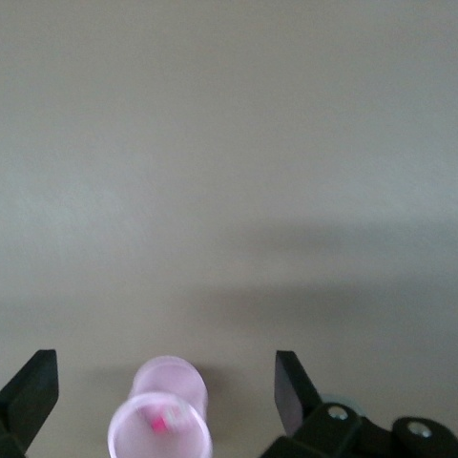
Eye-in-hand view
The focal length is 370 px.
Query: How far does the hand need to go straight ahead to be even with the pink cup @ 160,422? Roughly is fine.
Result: about 23cm
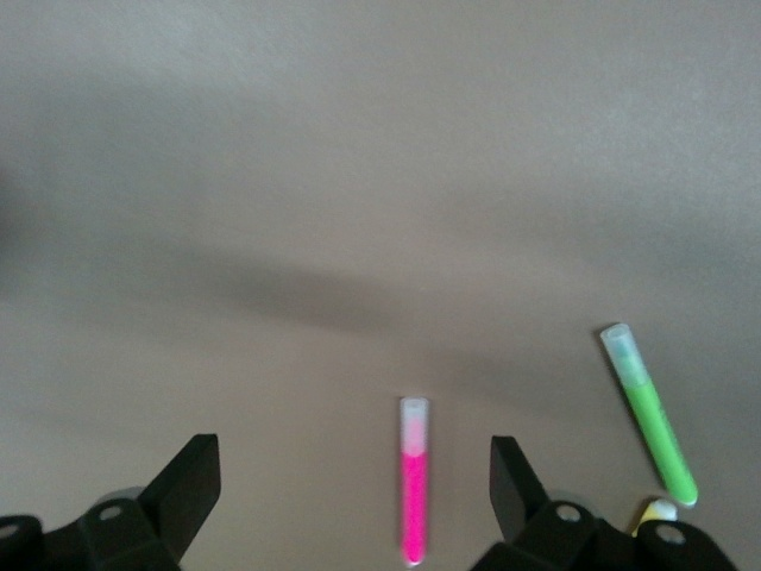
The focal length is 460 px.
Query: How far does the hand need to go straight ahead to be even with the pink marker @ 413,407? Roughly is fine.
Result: about 12cm
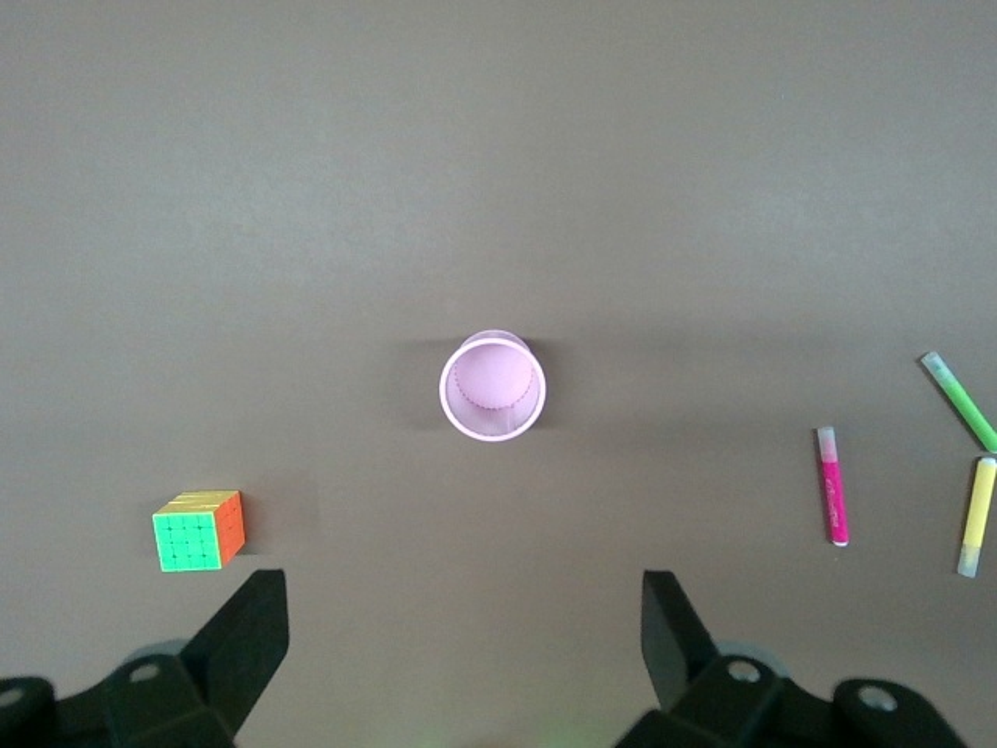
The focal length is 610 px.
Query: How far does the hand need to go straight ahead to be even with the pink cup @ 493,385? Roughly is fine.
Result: about 43cm
